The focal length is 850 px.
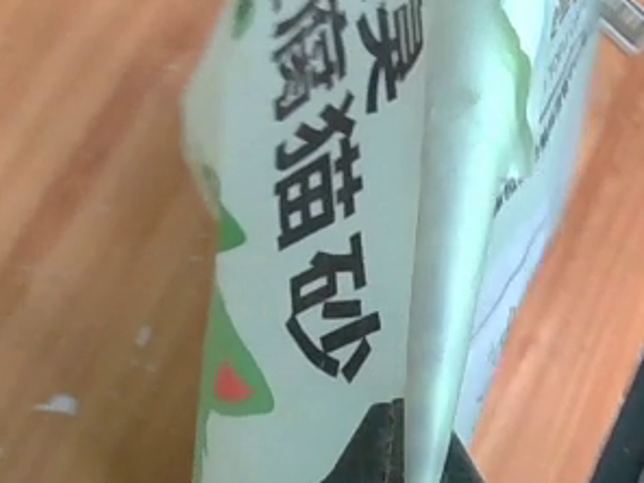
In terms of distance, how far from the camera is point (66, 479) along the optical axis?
0.339 m

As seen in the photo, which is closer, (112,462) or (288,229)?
(288,229)

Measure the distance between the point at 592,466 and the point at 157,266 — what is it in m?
0.221

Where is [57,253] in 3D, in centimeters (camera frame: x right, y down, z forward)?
(-10.5, 0.6, 35.6)

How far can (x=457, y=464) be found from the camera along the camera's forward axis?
110mm

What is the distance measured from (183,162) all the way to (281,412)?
8.40 inches

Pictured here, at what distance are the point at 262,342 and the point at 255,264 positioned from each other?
0.018 m

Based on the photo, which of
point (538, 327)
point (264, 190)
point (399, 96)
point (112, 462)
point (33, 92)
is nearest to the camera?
point (399, 96)

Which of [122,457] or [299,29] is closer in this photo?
[299,29]

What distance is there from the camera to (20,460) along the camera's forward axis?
0.338 m

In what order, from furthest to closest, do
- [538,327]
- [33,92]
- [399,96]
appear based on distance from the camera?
[538,327], [33,92], [399,96]

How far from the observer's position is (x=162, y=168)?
0.372 m

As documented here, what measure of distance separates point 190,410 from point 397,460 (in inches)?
10.00

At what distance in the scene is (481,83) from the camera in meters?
0.122

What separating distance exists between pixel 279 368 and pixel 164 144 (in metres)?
0.213

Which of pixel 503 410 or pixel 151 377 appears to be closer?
pixel 151 377

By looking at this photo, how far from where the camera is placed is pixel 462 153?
0.121 m

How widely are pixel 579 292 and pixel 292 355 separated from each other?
0.860ft

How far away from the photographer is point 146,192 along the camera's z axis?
369mm

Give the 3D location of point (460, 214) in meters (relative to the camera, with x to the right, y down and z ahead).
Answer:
(0.019, -0.004, 0.119)

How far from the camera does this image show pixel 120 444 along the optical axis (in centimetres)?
34.6

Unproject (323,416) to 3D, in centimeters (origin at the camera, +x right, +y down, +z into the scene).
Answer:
(0.0, 3.5, 16.7)

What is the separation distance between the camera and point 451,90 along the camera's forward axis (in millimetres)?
124
